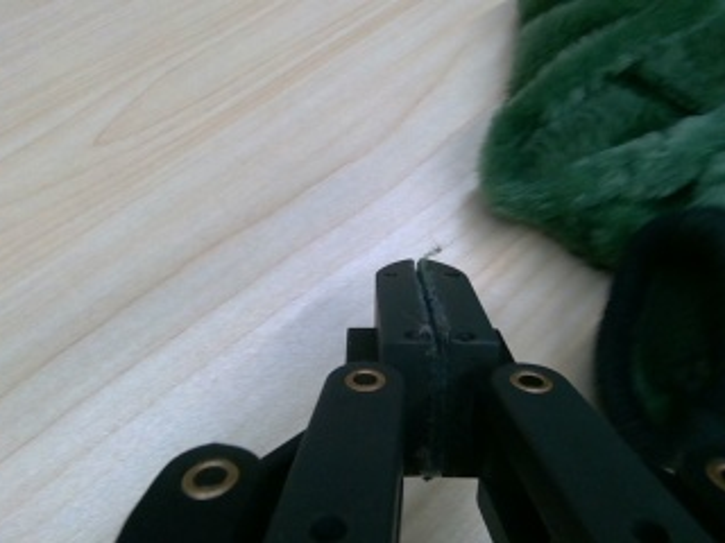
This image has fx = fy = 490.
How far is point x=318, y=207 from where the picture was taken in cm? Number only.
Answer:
13.9
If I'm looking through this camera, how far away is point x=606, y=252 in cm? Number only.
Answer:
12.5
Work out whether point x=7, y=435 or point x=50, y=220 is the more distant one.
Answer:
point x=50, y=220
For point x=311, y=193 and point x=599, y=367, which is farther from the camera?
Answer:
point x=311, y=193
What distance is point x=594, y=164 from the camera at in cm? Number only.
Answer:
12.3
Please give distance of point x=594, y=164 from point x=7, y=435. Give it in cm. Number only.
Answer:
15.4
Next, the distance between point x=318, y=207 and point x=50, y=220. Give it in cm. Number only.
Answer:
7.3
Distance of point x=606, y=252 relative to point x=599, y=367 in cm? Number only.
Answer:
3.1
